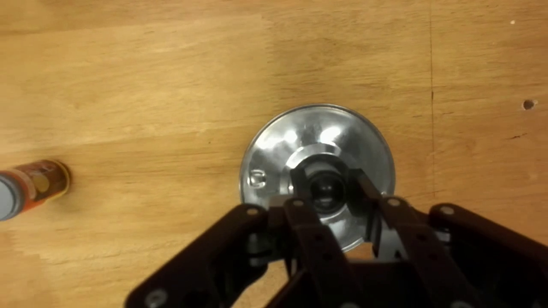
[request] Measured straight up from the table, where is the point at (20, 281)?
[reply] approximately 0.0 inches
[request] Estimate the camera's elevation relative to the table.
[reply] approximately 9.2 inches
